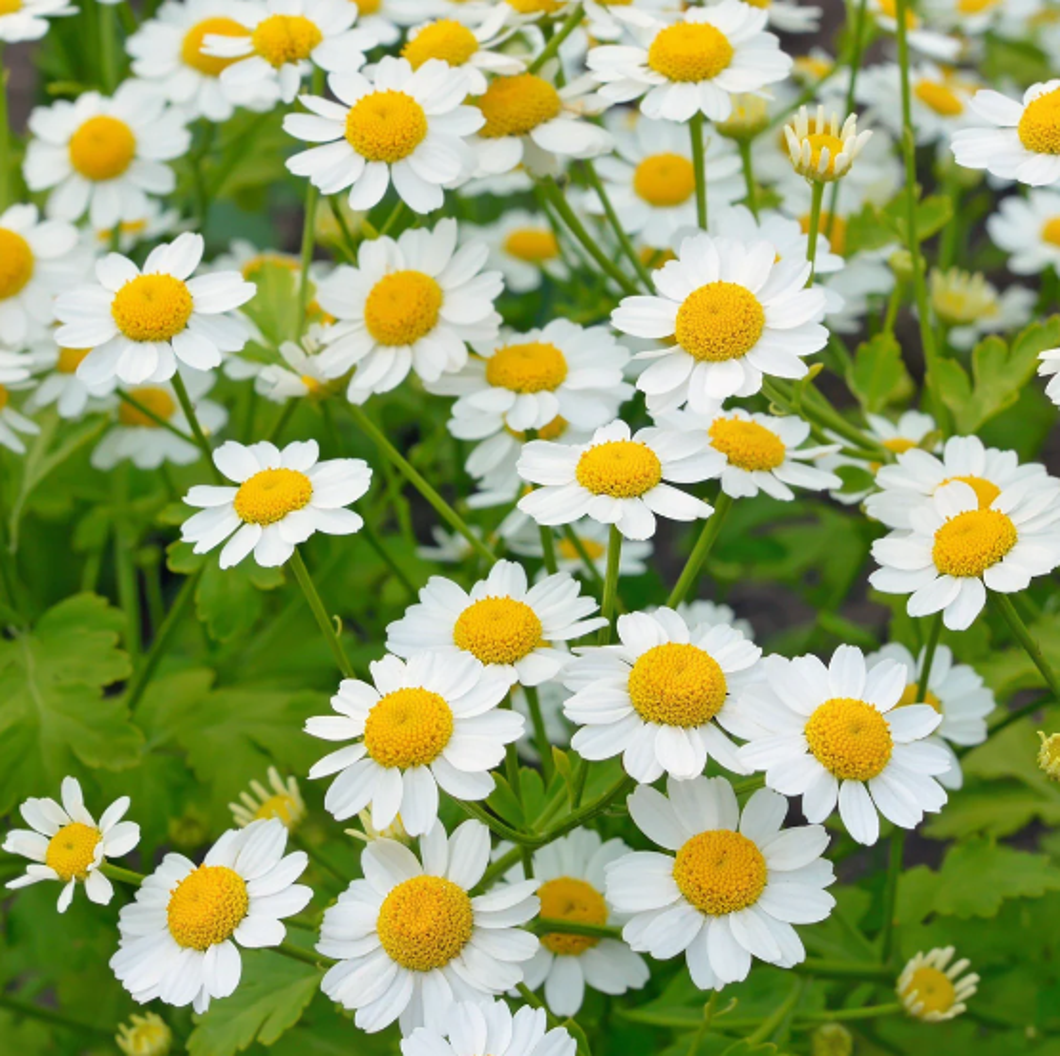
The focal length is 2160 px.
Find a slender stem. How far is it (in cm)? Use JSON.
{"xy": [321, 613], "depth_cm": 20.9}
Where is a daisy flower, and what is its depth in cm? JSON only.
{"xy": [720, 879], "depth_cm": 19.8}
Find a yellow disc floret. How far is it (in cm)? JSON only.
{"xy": [677, 686], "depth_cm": 19.8}
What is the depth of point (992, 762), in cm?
26.6
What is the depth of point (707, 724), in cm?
20.0
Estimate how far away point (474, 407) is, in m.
0.248
